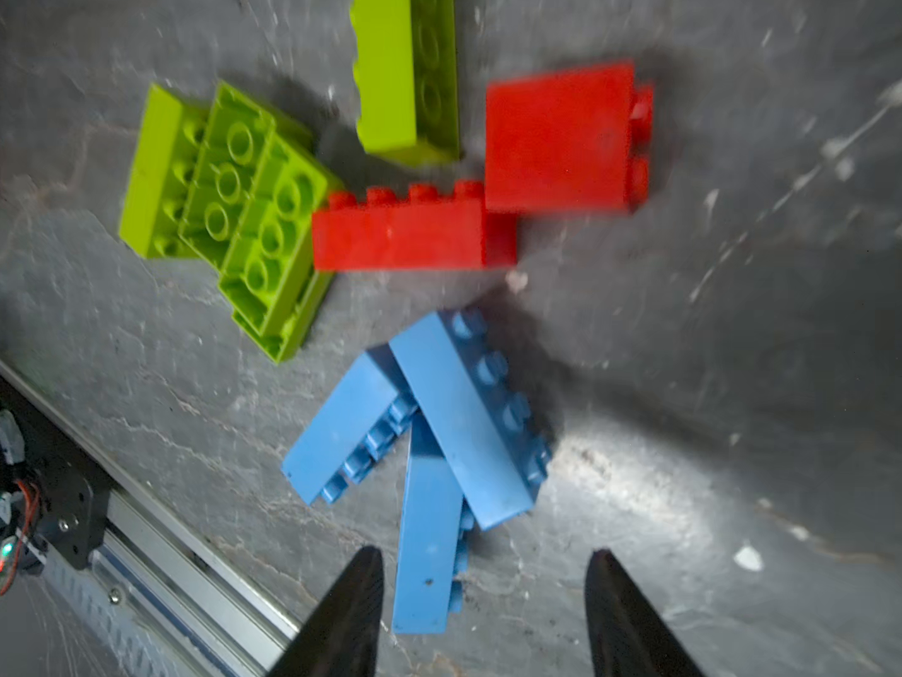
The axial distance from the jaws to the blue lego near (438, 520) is 1.4 inches.
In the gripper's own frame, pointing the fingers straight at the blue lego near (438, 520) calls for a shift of 0.7 inches left and 1.1 inches down.
